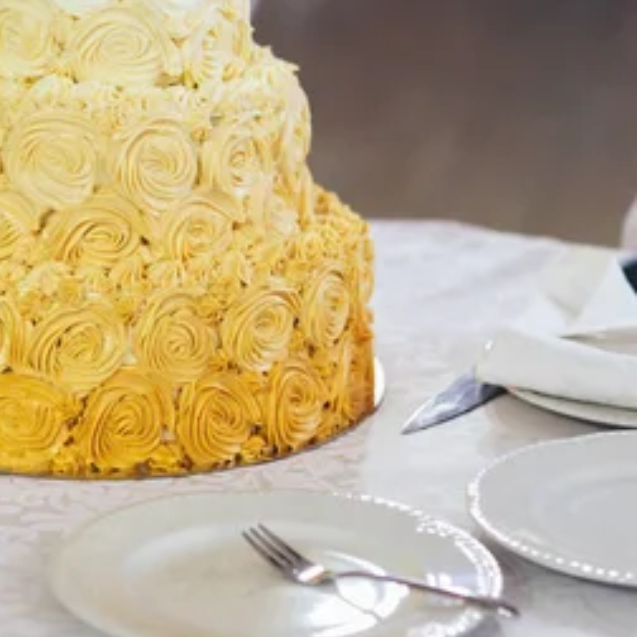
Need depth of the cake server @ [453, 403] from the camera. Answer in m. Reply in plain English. In camera coordinates, the cake server @ [453, 403] has a depth of 2.01 m.
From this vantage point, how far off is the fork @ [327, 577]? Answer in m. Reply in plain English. From where the picture was taken, the fork @ [327, 577] is about 1.71 m away.
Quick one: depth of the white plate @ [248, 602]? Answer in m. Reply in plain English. The white plate @ [248, 602] sits 1.70 m from the camera.
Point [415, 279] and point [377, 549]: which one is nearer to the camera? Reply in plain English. The nearer to the camera, of point [415, 279] and point [377, 549], is point [377, 549].
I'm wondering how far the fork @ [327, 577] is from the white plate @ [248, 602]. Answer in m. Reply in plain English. From the white plate @ [248, 602] to the fork @ [327, 577] it is 0.04 m.
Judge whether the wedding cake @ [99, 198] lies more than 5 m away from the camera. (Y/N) N
